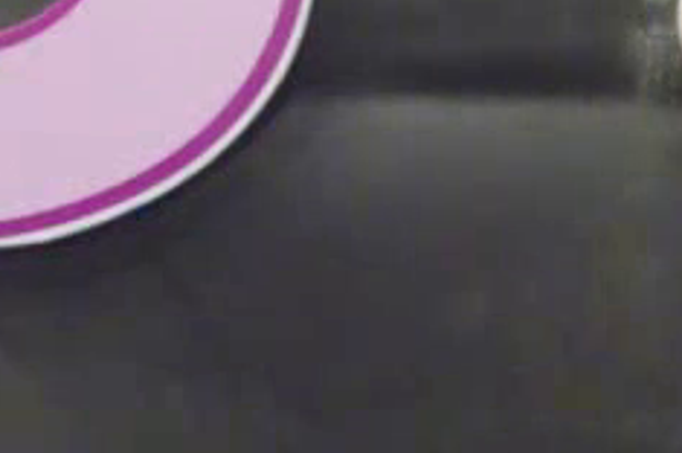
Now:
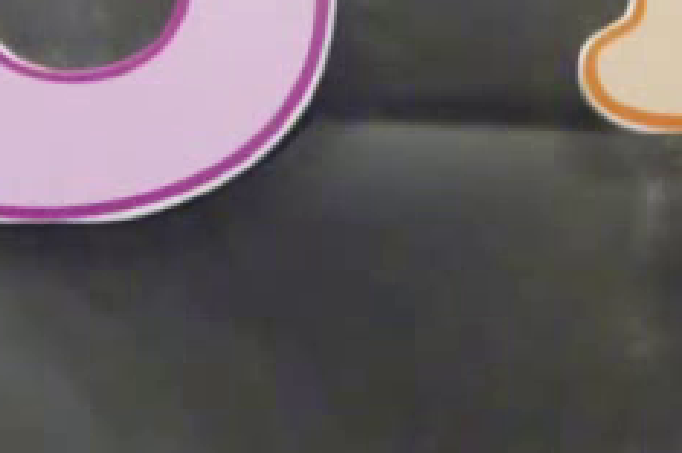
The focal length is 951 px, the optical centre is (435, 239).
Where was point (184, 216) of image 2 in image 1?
[118, 231]
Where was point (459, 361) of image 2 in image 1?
[503, 419]
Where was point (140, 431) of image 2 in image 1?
out of view
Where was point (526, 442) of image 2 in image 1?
out of view
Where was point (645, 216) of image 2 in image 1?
out of view
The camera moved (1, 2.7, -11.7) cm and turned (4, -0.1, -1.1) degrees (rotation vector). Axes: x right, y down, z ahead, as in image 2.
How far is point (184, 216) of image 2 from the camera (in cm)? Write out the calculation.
Match in image 1: (118, 231)
Lens distortion: too large to triangulate
Depth by eye ≈ 40.1 cm
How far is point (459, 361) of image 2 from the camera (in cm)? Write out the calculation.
Match in image 1: (503, 419)
Lens distortion: too large to triangulate
Depth by eye ≈ 41.2 cm
